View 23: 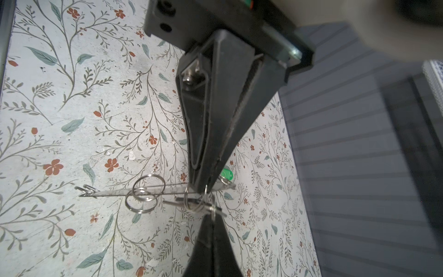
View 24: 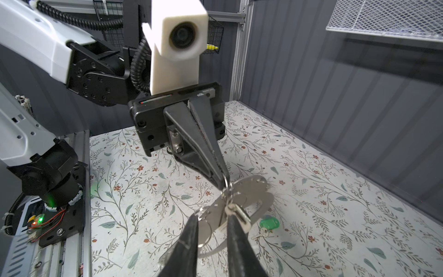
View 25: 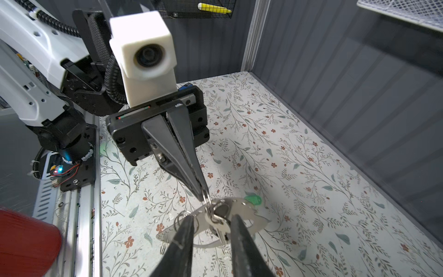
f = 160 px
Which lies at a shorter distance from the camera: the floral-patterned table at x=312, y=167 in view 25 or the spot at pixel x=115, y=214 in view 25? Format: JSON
{"value": "spot at pixel x=115, y=214 in view 25"}
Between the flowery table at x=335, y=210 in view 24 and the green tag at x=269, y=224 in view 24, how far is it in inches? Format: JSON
{"value_in": 7.5}
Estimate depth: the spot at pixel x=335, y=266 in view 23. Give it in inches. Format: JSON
{"value_in": 20.5}
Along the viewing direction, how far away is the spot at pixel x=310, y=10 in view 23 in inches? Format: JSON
{"value_in": 2.9}
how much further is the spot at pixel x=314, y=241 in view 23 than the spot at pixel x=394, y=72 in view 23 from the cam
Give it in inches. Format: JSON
{"value_in": 5.4}
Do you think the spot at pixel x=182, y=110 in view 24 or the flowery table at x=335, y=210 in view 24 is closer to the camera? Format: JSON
{"value": "spot at pixel x=182, y=110 in view 24"}
